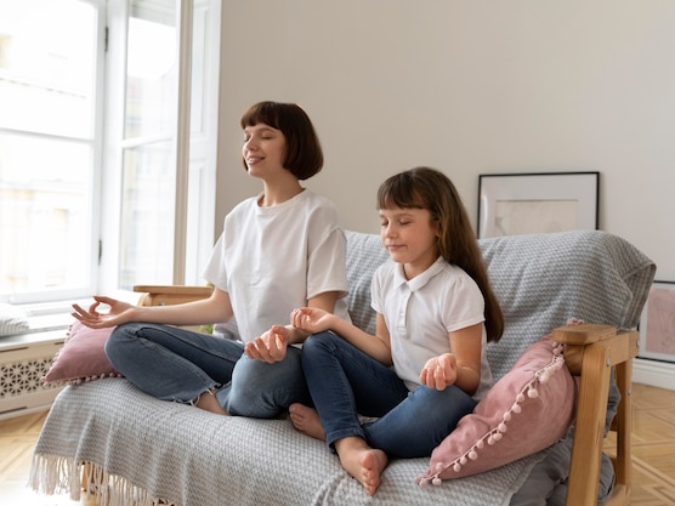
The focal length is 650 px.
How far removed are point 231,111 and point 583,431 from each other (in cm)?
260

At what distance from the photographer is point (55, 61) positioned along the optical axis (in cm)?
340

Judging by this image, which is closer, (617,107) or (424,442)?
(424,442)

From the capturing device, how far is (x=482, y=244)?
1758 mm

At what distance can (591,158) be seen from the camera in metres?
3.30

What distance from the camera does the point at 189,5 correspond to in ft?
9.24

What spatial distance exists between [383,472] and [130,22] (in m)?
2.87

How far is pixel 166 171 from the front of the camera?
2.90 meters

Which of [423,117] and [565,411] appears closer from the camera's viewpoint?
[565,411]

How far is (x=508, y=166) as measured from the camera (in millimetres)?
3497

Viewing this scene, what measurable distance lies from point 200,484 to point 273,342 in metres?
0.33

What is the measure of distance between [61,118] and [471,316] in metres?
2.85

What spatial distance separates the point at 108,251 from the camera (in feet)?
11.5

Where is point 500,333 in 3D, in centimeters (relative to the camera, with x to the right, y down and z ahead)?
(35, 17, 142)

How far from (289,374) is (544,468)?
534mm

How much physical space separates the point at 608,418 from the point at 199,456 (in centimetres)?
89

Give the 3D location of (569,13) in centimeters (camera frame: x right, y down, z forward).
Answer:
(119, -123, 335)

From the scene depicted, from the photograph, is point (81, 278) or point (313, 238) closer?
point (313, 238)

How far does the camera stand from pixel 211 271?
184 cm

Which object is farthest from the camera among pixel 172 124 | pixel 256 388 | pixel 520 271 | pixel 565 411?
pixel 172 124

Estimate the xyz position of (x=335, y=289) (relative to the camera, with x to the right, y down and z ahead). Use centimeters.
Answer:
(0, 9, 158)

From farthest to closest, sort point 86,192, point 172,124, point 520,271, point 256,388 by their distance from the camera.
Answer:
point 86,192 → point 172,124 → point 520,271 → point 256,388

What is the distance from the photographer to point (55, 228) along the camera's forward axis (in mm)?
3465
